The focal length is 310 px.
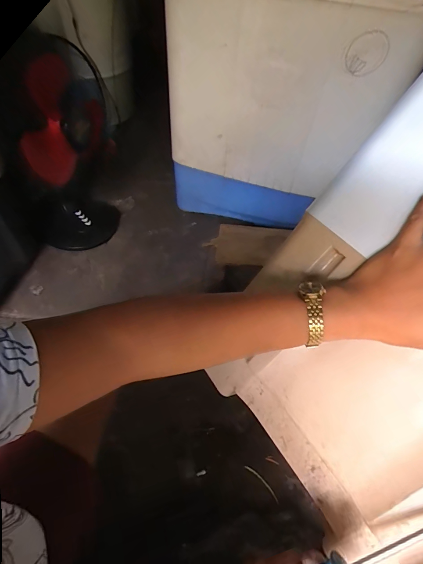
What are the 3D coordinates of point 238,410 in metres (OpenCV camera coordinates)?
(0.073, 0.341, 0.821)

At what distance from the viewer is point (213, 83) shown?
3.057ft

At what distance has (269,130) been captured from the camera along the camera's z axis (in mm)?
976

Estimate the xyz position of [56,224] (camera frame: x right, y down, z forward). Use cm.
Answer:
(-54.1, -20.2, 107.8)

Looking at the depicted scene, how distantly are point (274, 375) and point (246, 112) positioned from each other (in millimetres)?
896

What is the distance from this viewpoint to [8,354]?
0.224 metres

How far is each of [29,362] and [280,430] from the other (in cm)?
29.0

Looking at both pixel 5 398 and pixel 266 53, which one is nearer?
pixel 5 398

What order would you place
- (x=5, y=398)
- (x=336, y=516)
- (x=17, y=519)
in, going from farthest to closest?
(x=336, y=516), (x=17, y=519), (x=5, y=398)

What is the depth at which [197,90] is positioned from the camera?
95.2cm

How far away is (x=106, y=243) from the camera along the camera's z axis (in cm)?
113.3

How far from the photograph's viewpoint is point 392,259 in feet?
0.918

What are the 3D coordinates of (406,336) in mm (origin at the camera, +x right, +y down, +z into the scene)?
(170, 47, 266)

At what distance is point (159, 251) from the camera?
1109mm

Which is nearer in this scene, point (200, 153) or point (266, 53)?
point (266, 53)

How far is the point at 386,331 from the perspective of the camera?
0.272 m

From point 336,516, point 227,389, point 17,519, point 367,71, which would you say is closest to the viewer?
point 17,519

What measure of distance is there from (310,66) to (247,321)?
857 millimetres

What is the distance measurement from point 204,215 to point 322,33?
68.5cm

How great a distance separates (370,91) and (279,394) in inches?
34.15

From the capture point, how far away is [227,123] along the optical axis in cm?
101.1

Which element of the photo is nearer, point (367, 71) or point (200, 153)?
point (367, 71)

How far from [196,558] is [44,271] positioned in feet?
3.004
